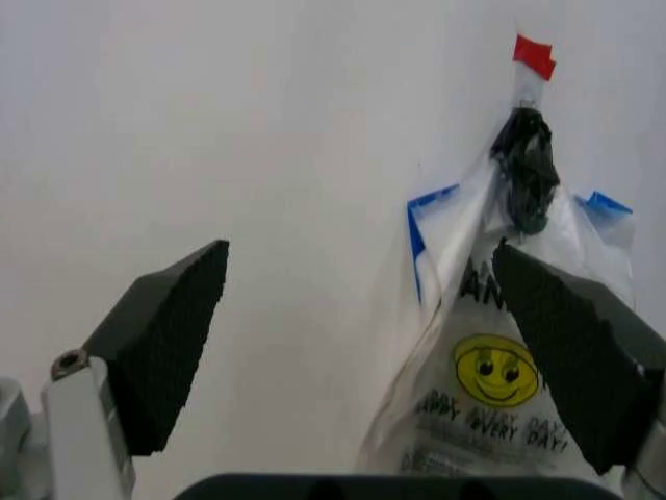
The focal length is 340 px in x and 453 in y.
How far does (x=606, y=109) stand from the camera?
46.6 cm

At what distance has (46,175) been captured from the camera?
0.402 m

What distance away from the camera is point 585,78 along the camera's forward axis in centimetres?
45.8

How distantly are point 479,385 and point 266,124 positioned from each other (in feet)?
1.230

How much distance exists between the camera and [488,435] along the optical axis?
45.6 centimetres

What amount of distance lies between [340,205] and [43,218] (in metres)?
0.365

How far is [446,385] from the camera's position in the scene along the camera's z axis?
1.487 ft

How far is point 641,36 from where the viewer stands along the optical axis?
45.9 cm

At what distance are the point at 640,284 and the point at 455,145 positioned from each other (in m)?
0.336

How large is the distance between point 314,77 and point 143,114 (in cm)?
21.1

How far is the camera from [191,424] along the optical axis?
0.457 meters

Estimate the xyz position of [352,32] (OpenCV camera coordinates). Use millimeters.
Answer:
(26, -206, 421)

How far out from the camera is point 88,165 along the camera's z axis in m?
0.406

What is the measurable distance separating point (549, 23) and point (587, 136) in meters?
0.128

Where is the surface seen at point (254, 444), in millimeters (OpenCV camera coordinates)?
(-107, 199, 469)

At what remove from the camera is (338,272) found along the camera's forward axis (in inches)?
17.85

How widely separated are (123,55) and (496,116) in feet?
1.551

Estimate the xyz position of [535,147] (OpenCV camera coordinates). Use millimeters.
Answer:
(257, -99, 423)
